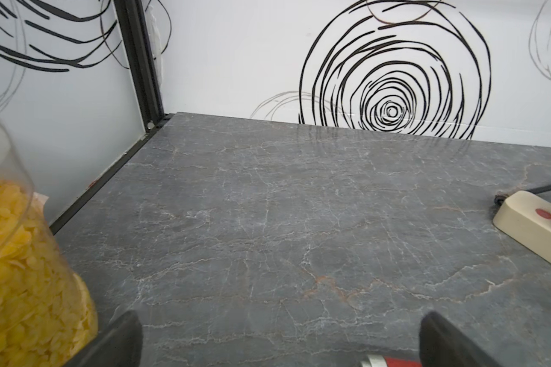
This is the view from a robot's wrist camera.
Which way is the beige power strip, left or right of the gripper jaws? Right
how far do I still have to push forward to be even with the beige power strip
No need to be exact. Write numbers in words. Sixteen centimetres
